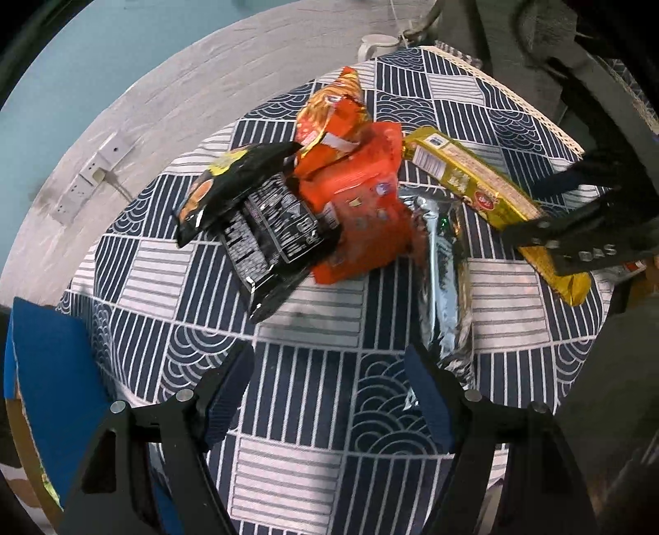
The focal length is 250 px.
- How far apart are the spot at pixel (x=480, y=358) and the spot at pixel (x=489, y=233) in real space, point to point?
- They're about 10.7cm apart.
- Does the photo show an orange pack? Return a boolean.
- True
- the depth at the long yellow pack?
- It's about 17.7cm away.
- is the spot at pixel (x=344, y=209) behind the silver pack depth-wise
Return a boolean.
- True
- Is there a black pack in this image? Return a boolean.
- True
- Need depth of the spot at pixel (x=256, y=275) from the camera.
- Looks like 16.7cm.
